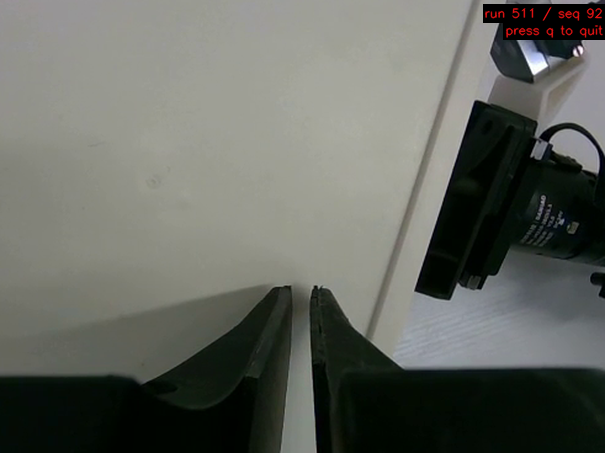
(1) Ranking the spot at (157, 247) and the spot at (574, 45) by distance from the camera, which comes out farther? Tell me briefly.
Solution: The spot at (574, 45), I'd say.
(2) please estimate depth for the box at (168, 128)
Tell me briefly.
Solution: Maybe 137mm.
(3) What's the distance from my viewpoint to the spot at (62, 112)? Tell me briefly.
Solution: Depth: 129mm.
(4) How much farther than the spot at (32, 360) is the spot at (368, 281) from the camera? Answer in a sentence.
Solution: The spot at (368, 281) is farther by 25mm.
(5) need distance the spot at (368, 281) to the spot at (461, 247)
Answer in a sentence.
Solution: My estimate is 113mm.
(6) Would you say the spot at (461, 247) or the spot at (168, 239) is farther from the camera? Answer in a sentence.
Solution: That's the spot at (461, 247).
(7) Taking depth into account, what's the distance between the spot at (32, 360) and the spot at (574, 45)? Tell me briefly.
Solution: Looks like 261mm.
